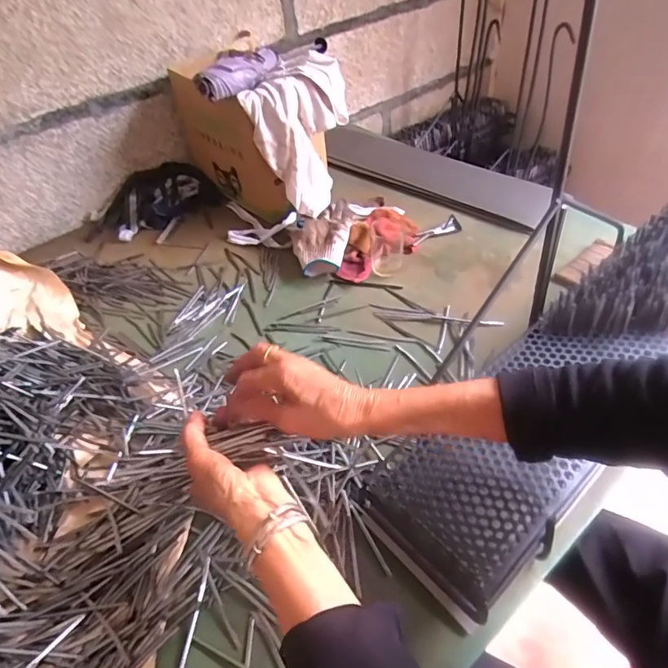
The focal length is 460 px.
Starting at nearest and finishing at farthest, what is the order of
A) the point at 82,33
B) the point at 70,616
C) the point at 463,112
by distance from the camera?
the point at 70,616 < the point at 82,33 < the point at 463,112

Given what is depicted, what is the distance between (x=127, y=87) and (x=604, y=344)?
1000 millimetres

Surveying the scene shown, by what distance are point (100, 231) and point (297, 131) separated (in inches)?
18.32

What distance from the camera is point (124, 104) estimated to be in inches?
38.22

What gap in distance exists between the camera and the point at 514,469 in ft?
1.431

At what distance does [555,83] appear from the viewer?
4.147 feet

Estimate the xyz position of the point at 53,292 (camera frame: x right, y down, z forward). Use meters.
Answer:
(-0.462, -0.069, 0.764)

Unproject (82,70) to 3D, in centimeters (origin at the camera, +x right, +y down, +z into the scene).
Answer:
(-48.7, -51.0, 89.9)

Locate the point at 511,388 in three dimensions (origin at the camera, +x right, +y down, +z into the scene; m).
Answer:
(0.142, 0.043, 0.370)

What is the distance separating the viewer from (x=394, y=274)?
0.781 meters

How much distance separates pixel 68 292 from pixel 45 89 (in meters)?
0.417

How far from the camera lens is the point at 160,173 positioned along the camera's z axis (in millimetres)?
1034

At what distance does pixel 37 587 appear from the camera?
470 mm

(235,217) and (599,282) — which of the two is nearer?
(599,282)

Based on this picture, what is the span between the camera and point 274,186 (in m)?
0.981

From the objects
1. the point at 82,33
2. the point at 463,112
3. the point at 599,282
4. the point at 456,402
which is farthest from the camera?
the point at 463,112

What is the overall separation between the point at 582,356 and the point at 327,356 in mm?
328

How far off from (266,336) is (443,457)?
363mm

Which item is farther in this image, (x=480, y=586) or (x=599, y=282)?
(x=599, y=282)

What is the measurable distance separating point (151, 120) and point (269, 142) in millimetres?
372

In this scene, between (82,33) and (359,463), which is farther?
(82,33)

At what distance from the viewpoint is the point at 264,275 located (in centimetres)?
82.4

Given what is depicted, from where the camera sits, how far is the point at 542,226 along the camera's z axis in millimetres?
475
